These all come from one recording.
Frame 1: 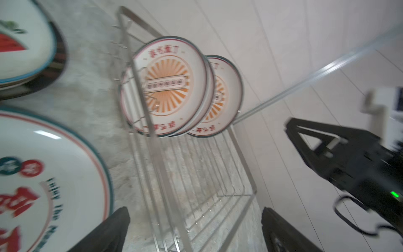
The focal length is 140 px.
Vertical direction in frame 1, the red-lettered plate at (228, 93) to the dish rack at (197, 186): down.
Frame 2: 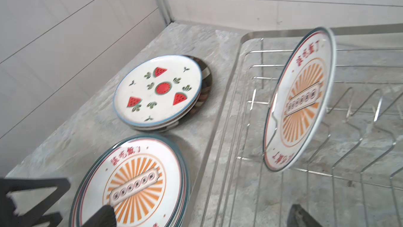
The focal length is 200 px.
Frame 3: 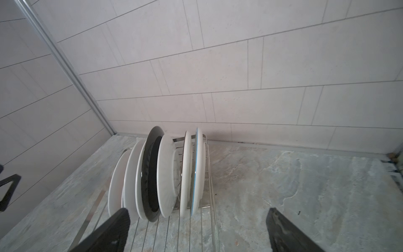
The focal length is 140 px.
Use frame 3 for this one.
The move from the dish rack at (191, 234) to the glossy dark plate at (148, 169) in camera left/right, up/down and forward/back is 9.1 centimeters to the left, 17.0 centimeters up and 5.7 centimeters back.
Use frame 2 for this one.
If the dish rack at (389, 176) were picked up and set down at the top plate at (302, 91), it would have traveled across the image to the left.
